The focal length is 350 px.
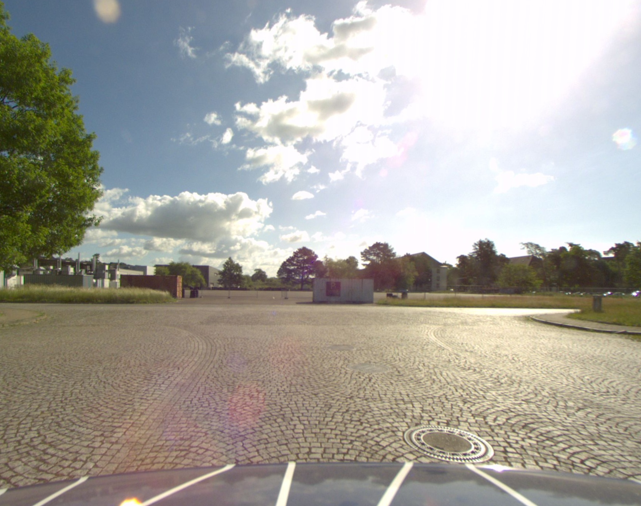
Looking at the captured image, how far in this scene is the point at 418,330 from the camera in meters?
13.1

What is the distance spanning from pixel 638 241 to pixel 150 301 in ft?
271

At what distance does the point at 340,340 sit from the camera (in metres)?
10.3

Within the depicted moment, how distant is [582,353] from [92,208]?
20302mm

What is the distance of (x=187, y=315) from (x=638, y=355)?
17234mm

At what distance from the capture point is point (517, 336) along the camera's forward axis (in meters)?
11.8

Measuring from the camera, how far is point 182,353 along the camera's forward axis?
7945 millimetres

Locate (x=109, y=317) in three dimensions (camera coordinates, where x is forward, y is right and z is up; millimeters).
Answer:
(15802, -10348, -3143)

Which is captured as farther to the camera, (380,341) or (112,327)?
(112,327)

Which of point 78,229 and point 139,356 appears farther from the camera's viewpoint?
point 78,229

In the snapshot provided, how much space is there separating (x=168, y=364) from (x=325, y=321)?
9636 mm

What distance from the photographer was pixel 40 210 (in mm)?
15421

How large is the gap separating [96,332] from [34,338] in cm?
181

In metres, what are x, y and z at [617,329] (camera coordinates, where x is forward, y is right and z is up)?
(13.55, 10.88, -2.90)

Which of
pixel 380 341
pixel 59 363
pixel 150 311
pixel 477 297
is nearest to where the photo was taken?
pixel 59 363

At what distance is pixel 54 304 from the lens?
2416 cm

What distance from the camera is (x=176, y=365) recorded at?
6.81m

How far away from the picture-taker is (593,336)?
474 inches

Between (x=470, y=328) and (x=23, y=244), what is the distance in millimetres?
17695

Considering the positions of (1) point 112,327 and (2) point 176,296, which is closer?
(1) point 112,327

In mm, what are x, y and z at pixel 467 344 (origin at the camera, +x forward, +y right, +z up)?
(9995, 4111, -2637)

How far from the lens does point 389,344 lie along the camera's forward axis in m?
9.66

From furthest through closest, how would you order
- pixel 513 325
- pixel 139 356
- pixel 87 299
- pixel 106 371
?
1. pixel 87 299
2. pixel 513 325
3. pixel 139 356
4. pixel 106 371
